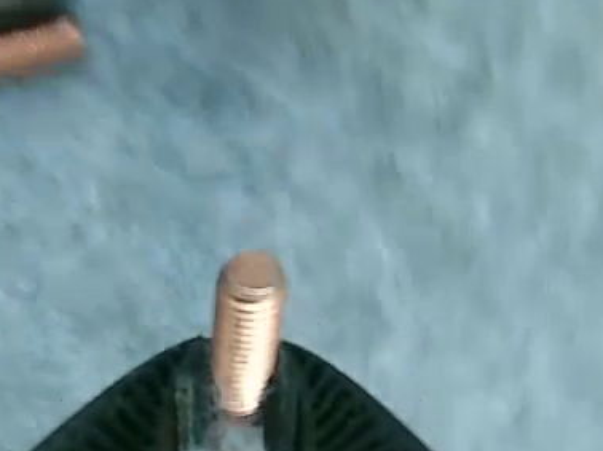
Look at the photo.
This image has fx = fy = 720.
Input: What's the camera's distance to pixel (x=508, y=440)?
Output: The camera is 17.6 cm from pixel (x=508, y=440).
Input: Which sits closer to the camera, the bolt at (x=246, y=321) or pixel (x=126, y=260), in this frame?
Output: It's the bolt at (x=246, y=321).
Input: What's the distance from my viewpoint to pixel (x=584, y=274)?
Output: It's 16.8 cm away.
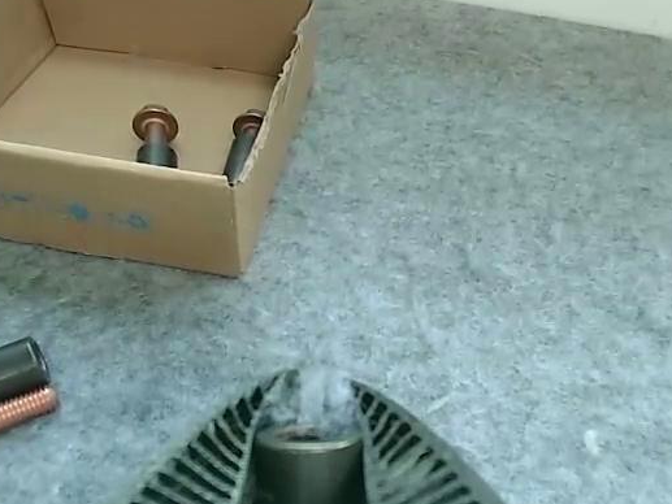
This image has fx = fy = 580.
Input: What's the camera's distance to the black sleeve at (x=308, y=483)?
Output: The camera is 9.7 cm from the black sleeve at (x=308, y=483).
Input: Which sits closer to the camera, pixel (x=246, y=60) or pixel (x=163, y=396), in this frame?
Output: It's pixel (x=163, y=396).
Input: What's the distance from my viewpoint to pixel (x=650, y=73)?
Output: It's 35.4 cm away.
